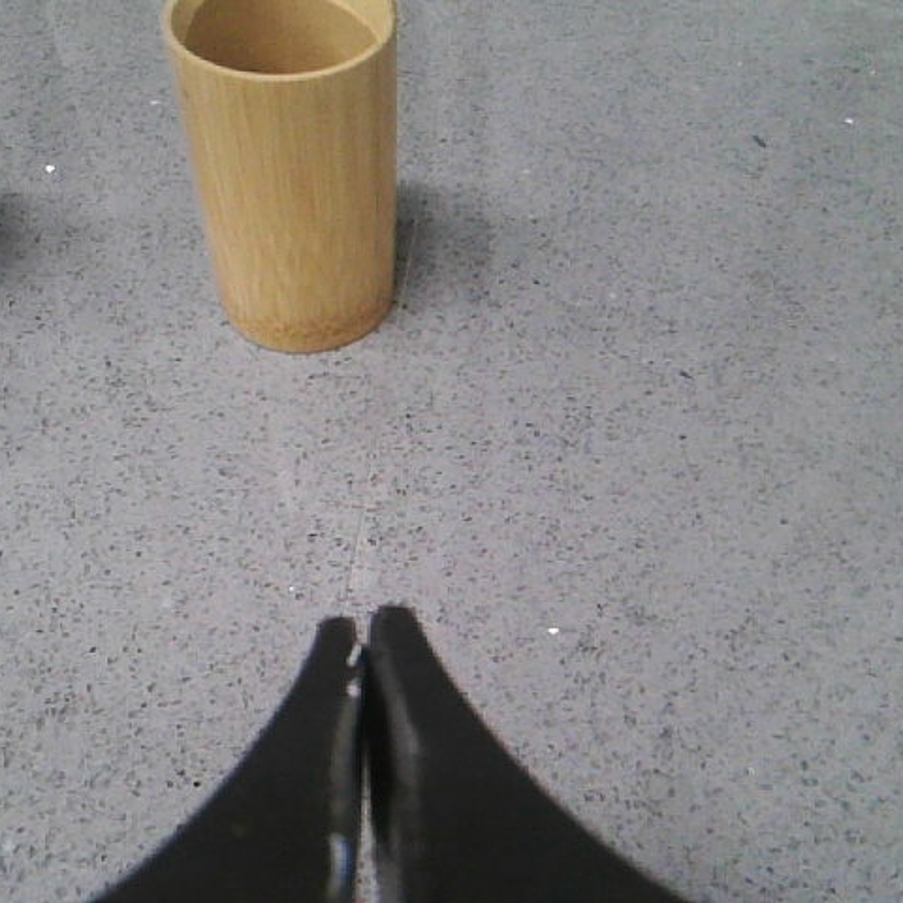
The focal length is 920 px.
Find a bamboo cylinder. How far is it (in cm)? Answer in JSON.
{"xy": [285, 83], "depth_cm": 29.7}
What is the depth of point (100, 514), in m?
0.346
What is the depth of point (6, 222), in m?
0.450
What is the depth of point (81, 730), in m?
0.297
